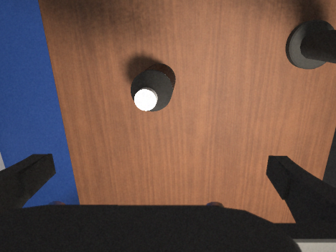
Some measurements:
What's the straight-line gap from fingertip to the bottle @ (154,84)?
Answer: I'd put it at 23.2 centimetres.
